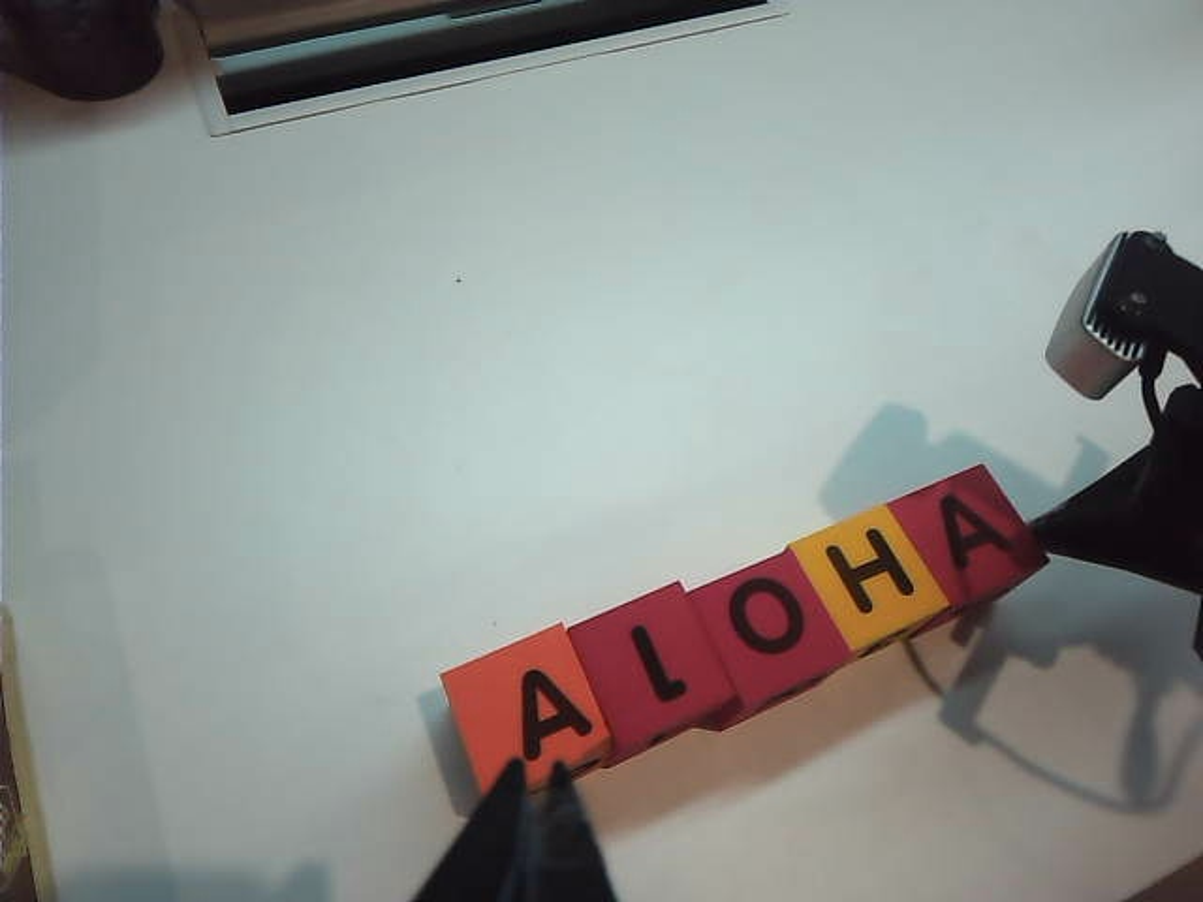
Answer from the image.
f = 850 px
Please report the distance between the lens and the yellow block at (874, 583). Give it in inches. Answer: ~14.3 inches
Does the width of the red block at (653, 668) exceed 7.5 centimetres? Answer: no
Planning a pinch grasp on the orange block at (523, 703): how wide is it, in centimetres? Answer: ~5.0 centimetres
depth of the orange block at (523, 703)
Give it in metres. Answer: ~0.326 metres
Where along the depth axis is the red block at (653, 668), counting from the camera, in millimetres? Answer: ~336 millimetres
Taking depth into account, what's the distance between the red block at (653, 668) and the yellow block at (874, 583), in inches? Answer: ~4.1 inches
